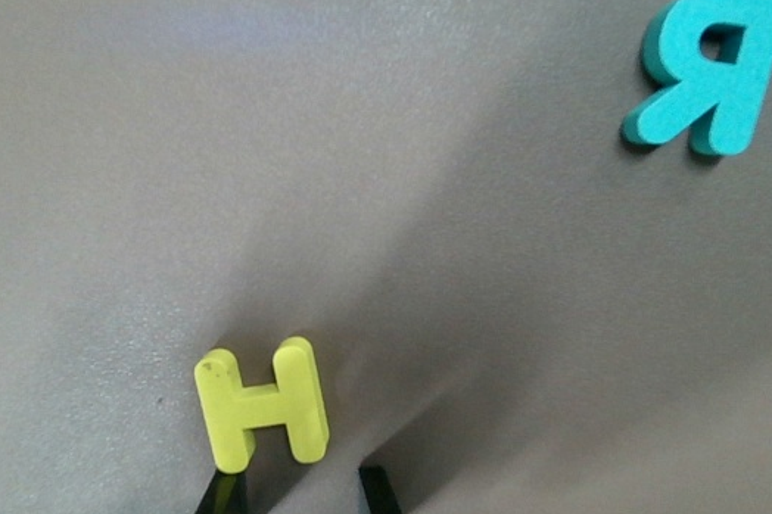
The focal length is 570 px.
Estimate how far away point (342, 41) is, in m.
0.133
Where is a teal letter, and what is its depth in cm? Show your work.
Position in the image: (713, 97)
Opposite edges: (643, 52), (767, 83)
Apparent size = sqrt((767 - 643)^2 + (83 - 52)^2) = 128 px
Actual size ≈ 2.7 cm
Depth = focal length * actual size / apparent size = 570 * 2.7 / 128 = 12.0 cm
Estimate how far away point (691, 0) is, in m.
0.121
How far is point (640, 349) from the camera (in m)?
0.143
